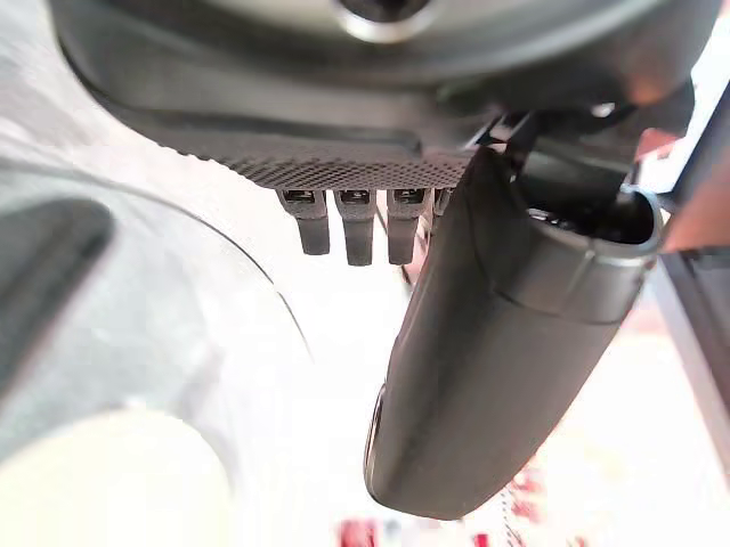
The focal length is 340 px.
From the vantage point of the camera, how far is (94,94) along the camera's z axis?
0.163 feet

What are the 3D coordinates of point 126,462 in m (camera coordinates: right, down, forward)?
(-0.169, 0.114, 0.230)

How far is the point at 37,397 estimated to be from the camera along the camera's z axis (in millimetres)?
204

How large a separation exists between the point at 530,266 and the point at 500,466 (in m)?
0.054

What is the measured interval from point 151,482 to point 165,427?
0.039 metres

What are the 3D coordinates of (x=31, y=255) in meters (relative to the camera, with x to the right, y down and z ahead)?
(-0.213, -0.021, 0.210)

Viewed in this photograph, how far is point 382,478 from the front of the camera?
0.090 meters

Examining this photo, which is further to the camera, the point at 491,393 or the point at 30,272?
the point at 30,272

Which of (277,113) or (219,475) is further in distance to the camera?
(219,475)

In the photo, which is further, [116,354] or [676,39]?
[116,354]

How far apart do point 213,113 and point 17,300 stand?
236 mm

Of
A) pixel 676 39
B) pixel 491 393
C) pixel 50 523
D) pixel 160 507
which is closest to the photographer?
pixel 676 39

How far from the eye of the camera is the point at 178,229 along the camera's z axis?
332 millimetres

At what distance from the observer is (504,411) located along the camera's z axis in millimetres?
67

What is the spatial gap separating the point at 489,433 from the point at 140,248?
31.7 cm

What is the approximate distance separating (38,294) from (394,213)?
223 millimetres

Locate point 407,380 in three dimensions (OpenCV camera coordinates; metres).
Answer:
(0.006, 0.020, 0.075)

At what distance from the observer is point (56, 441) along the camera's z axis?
0.186 m

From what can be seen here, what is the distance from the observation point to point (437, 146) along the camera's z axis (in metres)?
0.059

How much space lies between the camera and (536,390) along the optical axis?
0.063m

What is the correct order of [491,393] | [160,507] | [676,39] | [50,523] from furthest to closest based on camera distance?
[160,507]
[50,523]
[491,393]
[676,39]

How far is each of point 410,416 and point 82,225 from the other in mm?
283

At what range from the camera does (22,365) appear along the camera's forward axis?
0.199 metres
